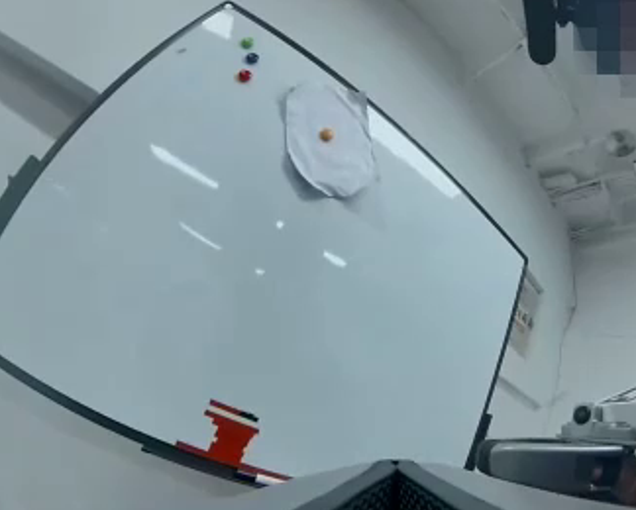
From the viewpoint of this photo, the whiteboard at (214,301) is 55.8 centimetres away.
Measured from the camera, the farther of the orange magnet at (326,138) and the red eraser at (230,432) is the orange magnet.
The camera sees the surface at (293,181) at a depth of 66.2 centimetres.
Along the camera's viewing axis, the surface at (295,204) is 65.2 centimetres out.
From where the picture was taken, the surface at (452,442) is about 65.7 centimetres away.
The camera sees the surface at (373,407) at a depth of 61.2 centimetres.
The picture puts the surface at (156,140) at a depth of 58.1 centimetres.
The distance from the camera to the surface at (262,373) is 55.4 centimetres.
